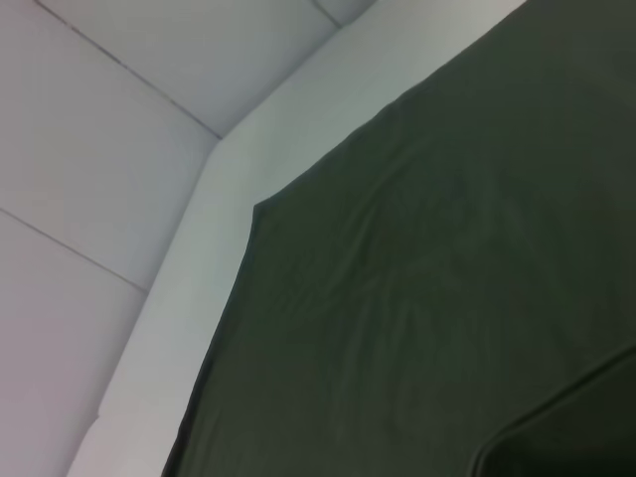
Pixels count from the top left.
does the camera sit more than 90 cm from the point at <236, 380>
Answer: No.
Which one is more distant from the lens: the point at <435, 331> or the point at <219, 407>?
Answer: The point at <219, 407>.
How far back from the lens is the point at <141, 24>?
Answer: 105.5 cm.
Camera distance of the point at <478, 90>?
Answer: 52.5 cm.
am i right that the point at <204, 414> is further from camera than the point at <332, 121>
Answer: No.
